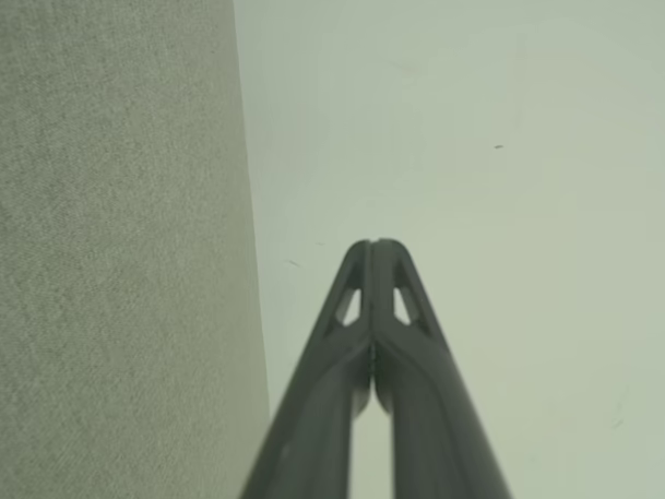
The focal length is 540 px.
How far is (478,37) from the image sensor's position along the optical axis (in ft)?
1.629

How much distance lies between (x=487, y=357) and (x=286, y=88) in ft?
1.409

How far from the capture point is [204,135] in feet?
0.884

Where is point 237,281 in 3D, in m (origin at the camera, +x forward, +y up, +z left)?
(0.375, -0.021, 0.066)

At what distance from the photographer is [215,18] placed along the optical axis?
0.877 feet

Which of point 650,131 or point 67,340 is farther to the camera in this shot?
point 650,131

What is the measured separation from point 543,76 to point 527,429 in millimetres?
490

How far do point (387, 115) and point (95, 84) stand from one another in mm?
415

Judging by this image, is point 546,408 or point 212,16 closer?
point 212,16

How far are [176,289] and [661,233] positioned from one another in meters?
0.528

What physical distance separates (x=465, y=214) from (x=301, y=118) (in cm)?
21.5

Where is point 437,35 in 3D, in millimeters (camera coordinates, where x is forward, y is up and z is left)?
(502, 210, -101)

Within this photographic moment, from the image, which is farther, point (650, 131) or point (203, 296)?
point (650, 131)

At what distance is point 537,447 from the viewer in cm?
77.4

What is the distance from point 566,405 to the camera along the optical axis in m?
0.722

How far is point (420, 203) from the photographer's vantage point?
609mm

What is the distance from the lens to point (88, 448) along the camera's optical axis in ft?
0.682

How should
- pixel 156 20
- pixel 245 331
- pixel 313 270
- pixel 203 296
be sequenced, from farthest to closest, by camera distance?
pixel 313 270, pixel 245 331, pixel 203 296, pixel 156 20

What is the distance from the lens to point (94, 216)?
18.6 cm

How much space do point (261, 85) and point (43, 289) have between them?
0.432 m

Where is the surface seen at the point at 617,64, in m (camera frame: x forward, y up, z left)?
(0.484, 0.178, -0.274)

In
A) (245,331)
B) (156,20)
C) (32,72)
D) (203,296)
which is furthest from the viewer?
(245,331)

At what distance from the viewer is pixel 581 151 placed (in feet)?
1.763
